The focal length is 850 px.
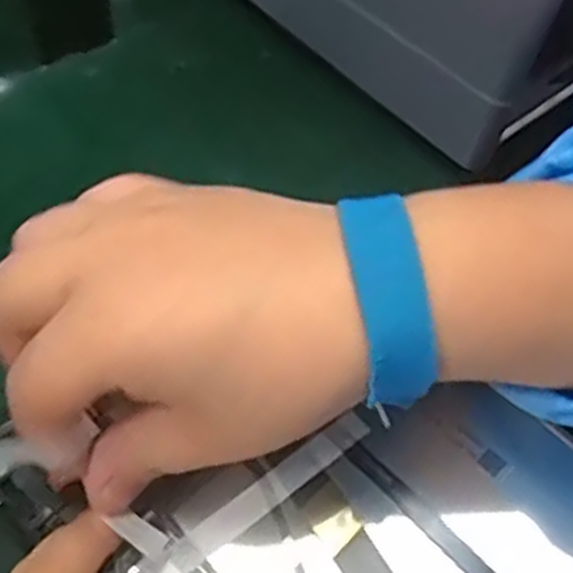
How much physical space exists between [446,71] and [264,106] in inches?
3.63

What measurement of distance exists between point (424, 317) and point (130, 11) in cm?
29.1

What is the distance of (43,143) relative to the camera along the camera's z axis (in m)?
0.393

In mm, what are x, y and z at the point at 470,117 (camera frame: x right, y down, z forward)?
(80, -74, 358)

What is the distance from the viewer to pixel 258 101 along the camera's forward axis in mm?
402

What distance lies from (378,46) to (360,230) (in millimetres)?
176

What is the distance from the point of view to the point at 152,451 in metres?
0.246

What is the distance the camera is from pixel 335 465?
0.280 m

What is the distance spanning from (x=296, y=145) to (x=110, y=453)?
7.34 inches

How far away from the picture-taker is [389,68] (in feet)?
1.248

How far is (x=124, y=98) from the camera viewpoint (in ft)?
1.326

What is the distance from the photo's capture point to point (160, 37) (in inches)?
16.99

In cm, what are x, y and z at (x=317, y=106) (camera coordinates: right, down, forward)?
(1.5, -8.6, 40.0)

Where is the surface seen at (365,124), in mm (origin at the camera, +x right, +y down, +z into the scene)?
(37, -76, 391)

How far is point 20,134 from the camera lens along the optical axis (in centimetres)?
39.4

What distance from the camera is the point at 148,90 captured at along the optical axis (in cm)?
40.7

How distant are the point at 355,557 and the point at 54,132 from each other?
23.6 centimetres
